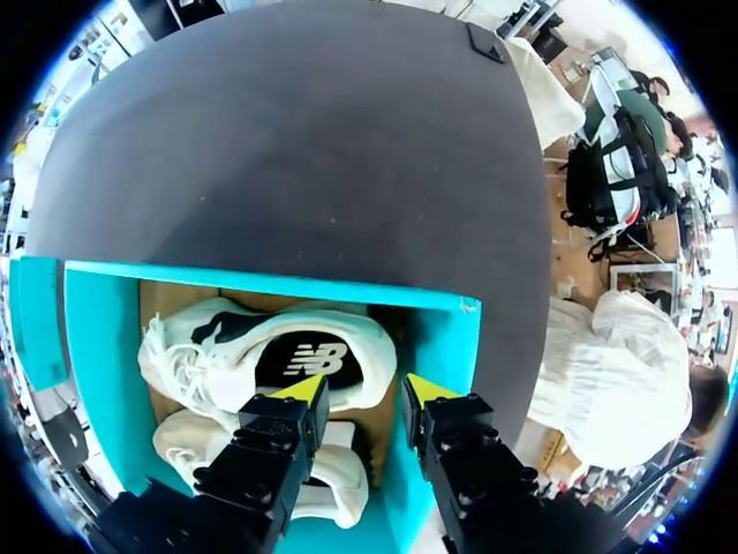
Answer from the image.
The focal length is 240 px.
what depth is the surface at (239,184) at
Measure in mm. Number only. 246
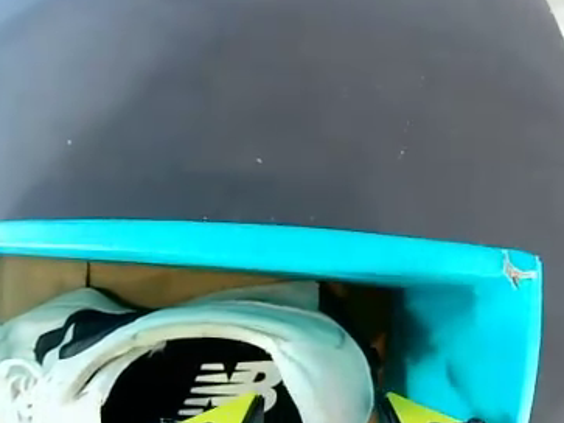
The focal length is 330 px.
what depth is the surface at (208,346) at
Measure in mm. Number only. 158
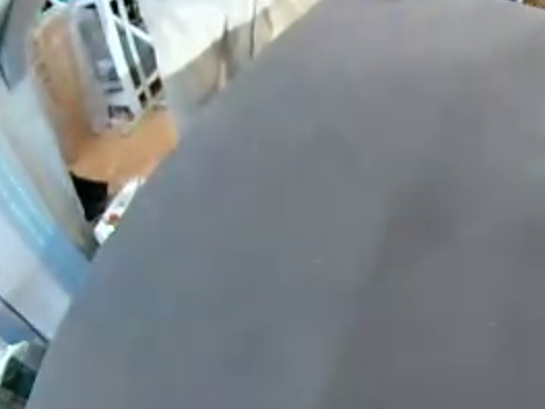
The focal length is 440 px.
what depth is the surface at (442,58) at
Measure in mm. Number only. 623
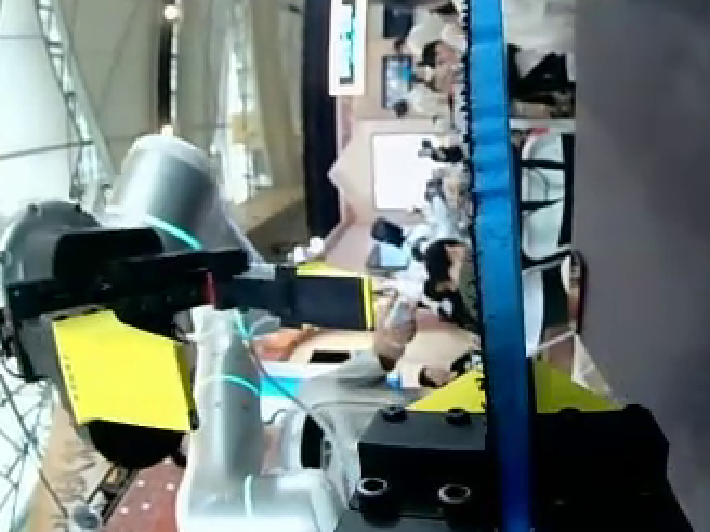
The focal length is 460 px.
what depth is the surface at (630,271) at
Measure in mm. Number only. 538
